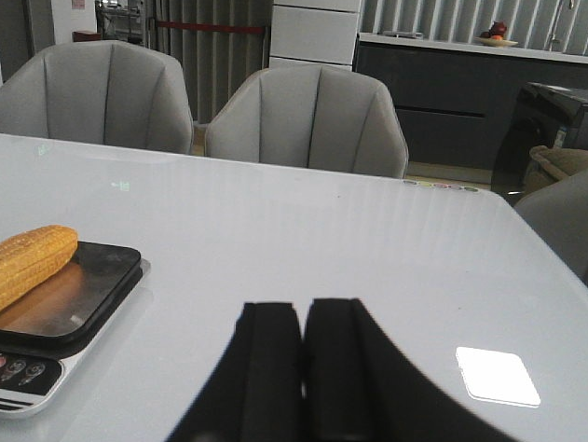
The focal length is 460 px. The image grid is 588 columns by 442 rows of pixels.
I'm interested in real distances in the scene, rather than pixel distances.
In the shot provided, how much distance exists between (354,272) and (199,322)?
0.650ft

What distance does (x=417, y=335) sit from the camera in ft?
1.463

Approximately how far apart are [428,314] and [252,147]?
2.517 ft

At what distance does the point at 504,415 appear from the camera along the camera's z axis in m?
0.365

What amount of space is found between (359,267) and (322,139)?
26.00 inches

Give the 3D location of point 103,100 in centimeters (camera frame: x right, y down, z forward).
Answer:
(-49.2, -31.3, 118.7)

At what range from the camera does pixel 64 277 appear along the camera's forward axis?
1.329ft

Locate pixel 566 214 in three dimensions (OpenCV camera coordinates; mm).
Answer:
(434, -11, 741)

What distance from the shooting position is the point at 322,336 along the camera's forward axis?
0.100 metres

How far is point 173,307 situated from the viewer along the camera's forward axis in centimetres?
44.5

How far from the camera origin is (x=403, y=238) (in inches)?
25.30

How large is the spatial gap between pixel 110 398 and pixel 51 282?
0.403 feet

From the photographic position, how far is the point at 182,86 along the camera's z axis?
1.128m

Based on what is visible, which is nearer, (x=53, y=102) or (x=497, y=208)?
(x=497, y=208)

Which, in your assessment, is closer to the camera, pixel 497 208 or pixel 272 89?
pixel 497 208

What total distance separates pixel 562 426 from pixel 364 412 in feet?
1.197

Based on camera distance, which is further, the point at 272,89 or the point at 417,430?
the point at 272,89

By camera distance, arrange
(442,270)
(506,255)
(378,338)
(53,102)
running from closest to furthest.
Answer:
(378,338), (442,270), (506,255), (53,102)

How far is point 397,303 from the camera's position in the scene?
0.492 meters

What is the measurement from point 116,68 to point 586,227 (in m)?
1.089

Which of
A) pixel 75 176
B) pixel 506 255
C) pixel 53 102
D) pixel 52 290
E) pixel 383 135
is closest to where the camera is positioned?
pixel 52 290

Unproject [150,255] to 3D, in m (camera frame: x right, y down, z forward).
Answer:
(-0.166, 0.039, 0.534)

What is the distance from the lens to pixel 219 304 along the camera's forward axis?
1.499 ft
